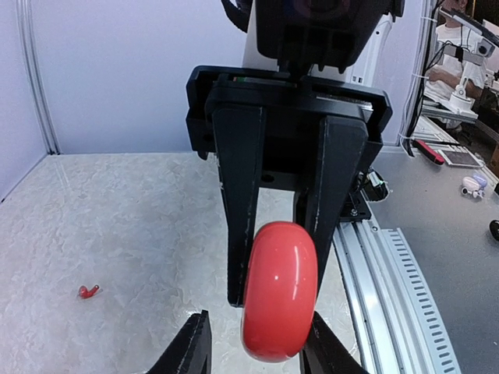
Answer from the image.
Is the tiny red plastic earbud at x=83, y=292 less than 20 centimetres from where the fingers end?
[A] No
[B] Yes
[A]
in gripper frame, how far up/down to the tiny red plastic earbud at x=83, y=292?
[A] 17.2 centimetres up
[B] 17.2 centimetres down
[B]
